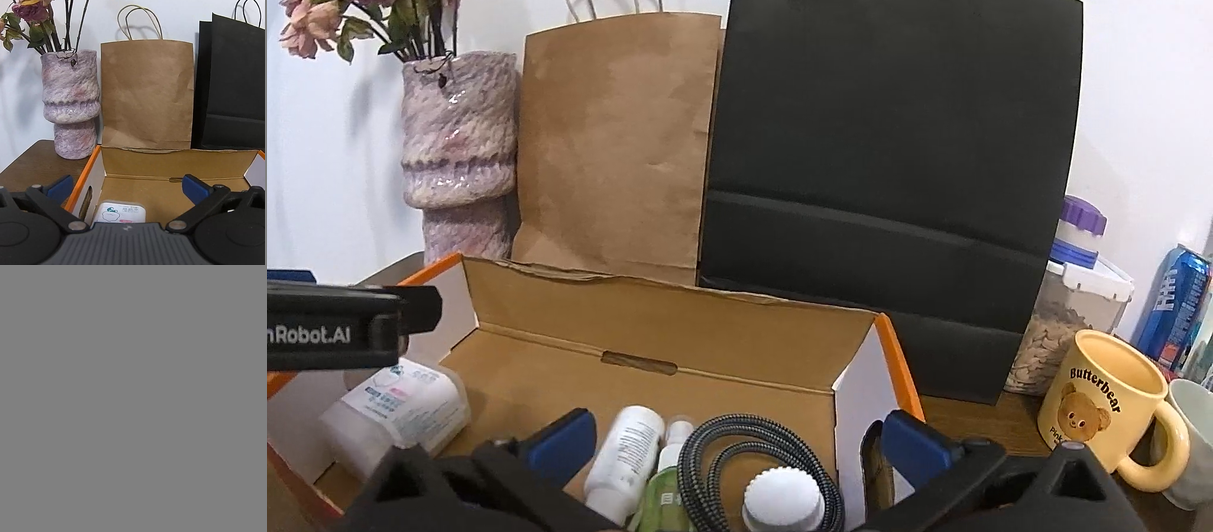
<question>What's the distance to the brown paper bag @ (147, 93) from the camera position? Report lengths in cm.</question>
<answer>35.3</answer>
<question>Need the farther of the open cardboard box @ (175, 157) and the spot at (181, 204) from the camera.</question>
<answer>open cardboard box @ (175, 157)</answer>
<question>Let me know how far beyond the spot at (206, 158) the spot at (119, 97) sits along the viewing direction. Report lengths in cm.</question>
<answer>7.1</answer>
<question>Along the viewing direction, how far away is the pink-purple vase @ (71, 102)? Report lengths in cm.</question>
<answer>31.8</answer>
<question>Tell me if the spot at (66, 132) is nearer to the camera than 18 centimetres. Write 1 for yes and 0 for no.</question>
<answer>0</answer>
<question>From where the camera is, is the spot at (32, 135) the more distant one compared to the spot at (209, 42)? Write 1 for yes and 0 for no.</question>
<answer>1</answer>
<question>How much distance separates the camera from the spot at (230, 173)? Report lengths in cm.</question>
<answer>31.2</answer>
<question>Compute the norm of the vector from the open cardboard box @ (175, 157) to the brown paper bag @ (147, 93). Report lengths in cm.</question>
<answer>14.4</answer>
